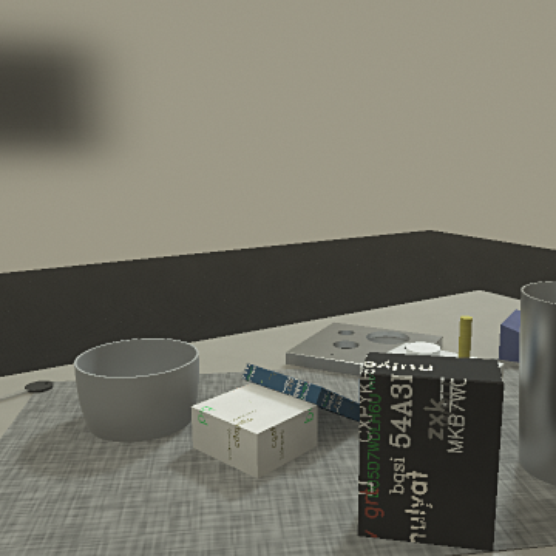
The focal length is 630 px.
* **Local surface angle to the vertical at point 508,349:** 0°
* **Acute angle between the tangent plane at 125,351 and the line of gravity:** 1°
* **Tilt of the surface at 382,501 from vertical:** 0°
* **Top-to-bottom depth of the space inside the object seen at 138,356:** 5.3 cm
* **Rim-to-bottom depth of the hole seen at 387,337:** 0.6 cm
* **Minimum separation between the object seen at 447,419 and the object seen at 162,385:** 17.2 cm
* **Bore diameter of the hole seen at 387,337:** 5.0 cm
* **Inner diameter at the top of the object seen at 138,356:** 9.7 cm
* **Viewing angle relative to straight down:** 78°
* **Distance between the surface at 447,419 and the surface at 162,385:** 23.7 cm
